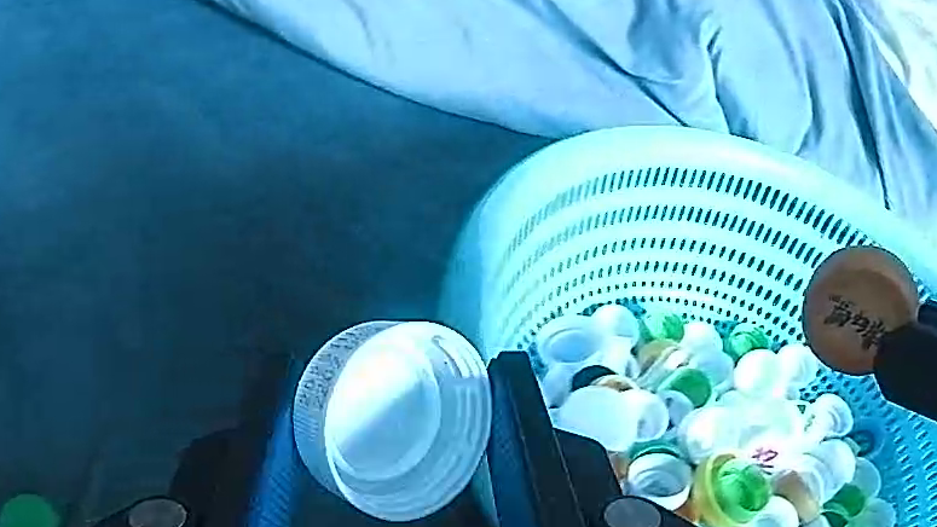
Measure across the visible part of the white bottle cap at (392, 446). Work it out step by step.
Physical size ≈ 3.0 cm
Endpoints: (392, 320), (392, 521)
Apparent size = 521 - 320 = 201 px
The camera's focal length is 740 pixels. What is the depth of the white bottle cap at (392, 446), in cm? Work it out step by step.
Distance from the camera = focal length * physical size / apparent size = 740 * 3.0 / 201 = 11.0 cm
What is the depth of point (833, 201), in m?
0.421
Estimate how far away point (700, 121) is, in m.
0.570
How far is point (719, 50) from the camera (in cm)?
55.0
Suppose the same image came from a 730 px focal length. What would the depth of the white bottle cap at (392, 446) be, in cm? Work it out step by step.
Distance from the camera = focal length * physical size / apparent size = 730 * 3.0 / 201 = 10.9 cm
